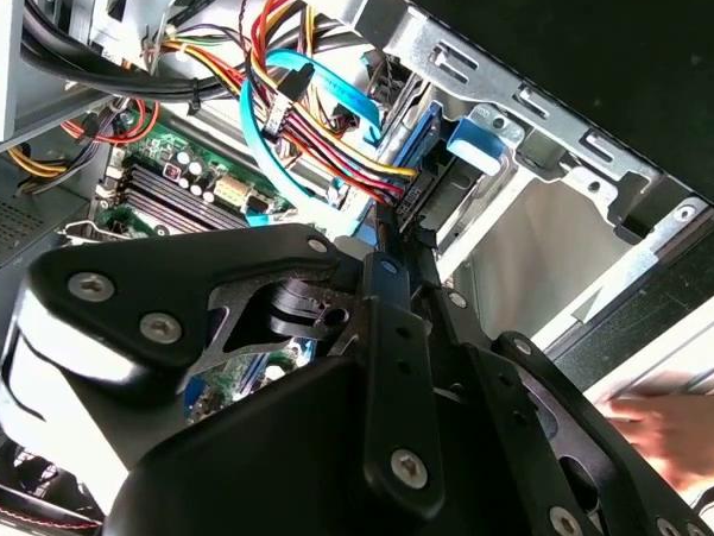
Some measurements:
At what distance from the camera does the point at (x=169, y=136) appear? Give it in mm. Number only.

313

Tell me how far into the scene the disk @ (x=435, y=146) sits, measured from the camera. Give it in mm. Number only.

151

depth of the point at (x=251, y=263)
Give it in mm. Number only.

96

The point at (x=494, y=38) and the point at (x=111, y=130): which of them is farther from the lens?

point at (x=111, y=130)

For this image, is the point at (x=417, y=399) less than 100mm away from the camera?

yes

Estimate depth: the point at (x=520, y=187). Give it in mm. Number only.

151

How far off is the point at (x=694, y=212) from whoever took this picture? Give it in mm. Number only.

134

